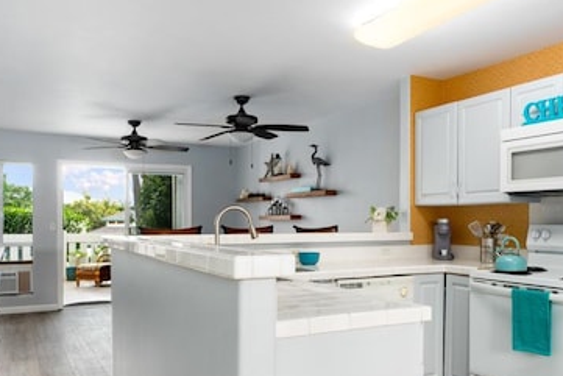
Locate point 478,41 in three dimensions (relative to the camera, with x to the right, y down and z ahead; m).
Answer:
(1.35, -0.99, 3.70)

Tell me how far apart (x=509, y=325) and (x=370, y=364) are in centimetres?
174

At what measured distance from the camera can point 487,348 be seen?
123 inches

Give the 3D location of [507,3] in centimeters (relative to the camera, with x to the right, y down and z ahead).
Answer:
(129, -104, 309)

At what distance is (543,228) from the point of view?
349 centimetres

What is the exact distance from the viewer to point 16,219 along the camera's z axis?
7.52 m

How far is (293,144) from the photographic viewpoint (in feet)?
23.7

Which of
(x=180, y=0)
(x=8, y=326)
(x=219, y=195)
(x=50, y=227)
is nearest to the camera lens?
(x=180, y=0)

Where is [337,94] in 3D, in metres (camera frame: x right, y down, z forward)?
(0.56, -0.91, 5.35)

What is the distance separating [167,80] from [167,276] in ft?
10.3

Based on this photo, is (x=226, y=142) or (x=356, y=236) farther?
(x=226, y=142)

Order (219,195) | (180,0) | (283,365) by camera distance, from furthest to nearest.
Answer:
(219,195)
(180,0)
(283,365)

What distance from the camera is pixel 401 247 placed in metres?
4.29

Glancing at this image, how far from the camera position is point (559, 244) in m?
3.37

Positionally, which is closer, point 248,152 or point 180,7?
point 180,7

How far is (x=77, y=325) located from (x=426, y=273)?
437 cm

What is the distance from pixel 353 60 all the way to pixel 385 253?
1525 millimetres

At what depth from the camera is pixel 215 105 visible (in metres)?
5.88

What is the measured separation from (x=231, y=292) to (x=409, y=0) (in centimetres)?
216

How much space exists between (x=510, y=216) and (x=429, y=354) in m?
1.24

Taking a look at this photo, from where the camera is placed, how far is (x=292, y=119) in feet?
21.7

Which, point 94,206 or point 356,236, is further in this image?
point 94,206

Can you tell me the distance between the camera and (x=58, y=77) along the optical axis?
4.78 m
